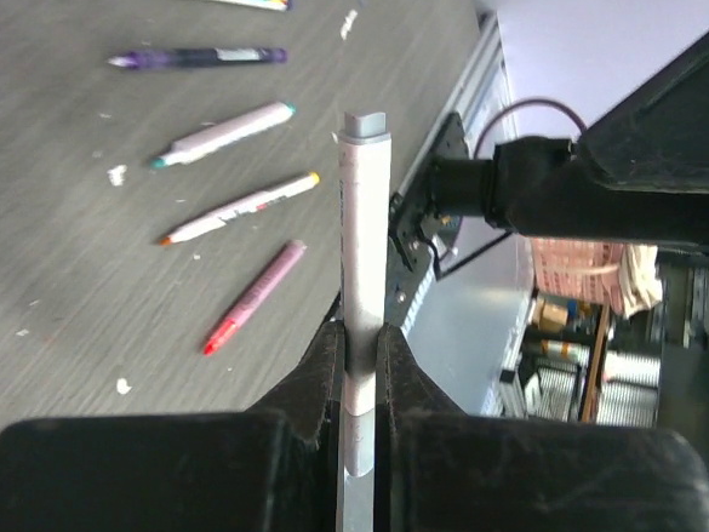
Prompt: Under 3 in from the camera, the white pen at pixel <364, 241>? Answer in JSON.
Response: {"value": false}

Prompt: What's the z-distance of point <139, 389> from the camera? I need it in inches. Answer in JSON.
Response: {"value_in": 9.9}

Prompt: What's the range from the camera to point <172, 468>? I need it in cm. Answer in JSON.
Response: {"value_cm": 3.2}

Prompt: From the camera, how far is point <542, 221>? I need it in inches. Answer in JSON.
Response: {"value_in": 7.3}

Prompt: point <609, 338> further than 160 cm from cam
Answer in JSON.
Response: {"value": true}

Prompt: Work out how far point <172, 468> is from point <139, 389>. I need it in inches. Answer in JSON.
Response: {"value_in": 9.8}

